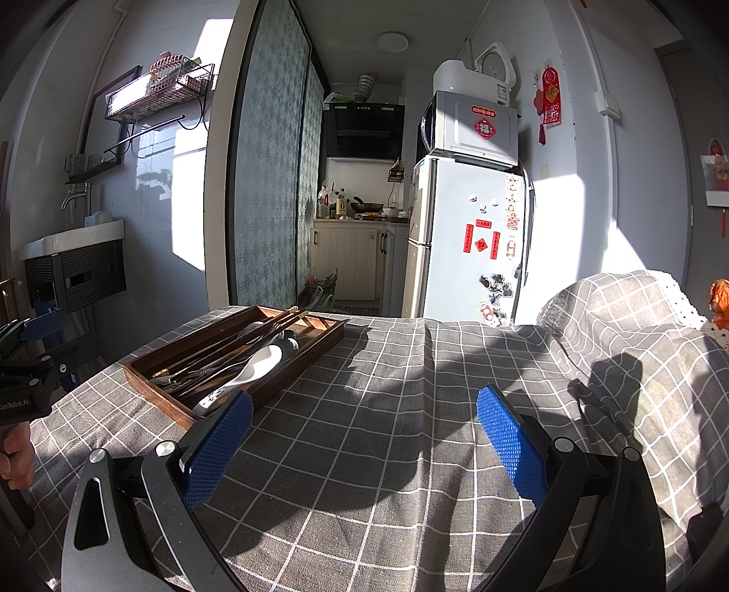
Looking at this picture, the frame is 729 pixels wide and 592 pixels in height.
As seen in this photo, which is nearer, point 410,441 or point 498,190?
point 410,441

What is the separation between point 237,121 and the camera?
768mm

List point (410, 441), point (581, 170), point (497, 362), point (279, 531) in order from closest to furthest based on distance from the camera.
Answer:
point (279, 531) → point (410, 441) → point (497, 362) → point (581, 170)

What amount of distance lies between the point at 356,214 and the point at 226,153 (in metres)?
1.63

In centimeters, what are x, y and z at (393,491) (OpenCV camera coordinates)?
(2.2, 13.5, 17.2)

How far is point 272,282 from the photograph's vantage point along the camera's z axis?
142.9 cm

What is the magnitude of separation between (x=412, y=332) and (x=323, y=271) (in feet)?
6.11

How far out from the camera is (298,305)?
1937 mm

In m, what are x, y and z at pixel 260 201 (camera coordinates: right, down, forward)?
(-0.469, -0.477, 1.148)

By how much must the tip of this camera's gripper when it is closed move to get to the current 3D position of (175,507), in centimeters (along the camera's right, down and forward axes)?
(-4.4, 0.9, -8.9)

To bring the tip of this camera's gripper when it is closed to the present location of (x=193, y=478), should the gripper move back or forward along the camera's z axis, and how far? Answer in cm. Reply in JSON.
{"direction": "back", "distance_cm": 7.4}

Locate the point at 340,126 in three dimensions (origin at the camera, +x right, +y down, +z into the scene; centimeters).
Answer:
(-21.4, -166.7, 219.3)

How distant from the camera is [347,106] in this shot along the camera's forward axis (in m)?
1.98

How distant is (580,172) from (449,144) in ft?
1.45

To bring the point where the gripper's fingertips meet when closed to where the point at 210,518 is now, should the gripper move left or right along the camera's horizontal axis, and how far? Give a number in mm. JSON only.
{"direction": "left", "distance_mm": 105}

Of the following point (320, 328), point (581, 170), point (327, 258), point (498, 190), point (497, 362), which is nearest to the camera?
point (497, 362)

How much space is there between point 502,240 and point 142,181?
1.24 m

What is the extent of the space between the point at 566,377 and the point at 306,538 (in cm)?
37.8

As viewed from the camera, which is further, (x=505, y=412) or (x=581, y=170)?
(x=581, y=170)

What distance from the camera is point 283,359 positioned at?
11.92 inches

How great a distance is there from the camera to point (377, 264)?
2225mm

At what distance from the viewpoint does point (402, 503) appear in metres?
0.16

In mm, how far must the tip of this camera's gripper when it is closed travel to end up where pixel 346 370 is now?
217

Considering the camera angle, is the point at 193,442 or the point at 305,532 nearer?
the point at 193,442

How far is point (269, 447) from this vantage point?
207mm

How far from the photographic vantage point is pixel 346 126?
86.18 inches

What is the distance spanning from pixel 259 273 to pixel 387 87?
88.28 inches
